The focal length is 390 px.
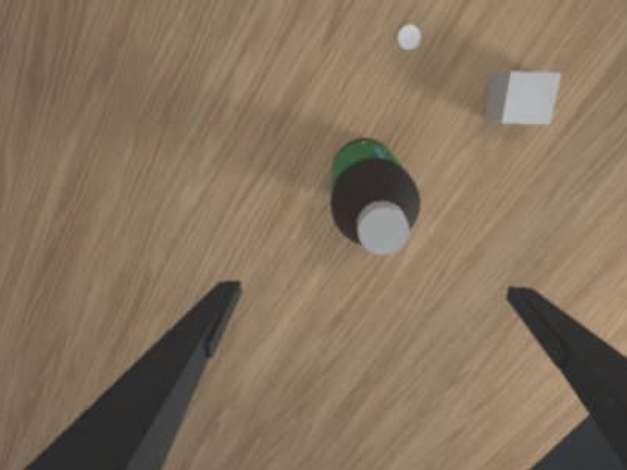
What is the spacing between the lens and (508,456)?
51.6 cm

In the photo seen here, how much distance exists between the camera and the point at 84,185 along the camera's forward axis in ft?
1.317

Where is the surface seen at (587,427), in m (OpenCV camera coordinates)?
(0.974, 0.682, 1.377)

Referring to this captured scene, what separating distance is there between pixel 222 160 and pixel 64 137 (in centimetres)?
15.5

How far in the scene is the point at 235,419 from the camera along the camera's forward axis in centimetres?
51.2

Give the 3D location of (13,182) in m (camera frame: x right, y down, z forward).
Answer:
(-0.305, -0.054, 0.404)

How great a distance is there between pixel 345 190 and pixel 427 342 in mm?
269

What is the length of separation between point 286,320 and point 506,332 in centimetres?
25.3

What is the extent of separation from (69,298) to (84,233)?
88 mm

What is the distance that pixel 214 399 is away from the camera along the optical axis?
0.501m

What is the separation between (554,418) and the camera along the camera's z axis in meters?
0.487

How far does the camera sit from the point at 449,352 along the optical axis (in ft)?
1.502

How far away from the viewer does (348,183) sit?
0.863ft

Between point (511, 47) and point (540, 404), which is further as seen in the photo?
point (540, 404)

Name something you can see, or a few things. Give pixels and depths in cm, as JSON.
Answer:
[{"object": "coin", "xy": [408, 38], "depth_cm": 33.2}, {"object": "bottle", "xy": [374, 191], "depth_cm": 24.8}, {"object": "block", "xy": [522, 96], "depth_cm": 31.0}]

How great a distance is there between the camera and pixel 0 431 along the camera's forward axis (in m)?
0.539
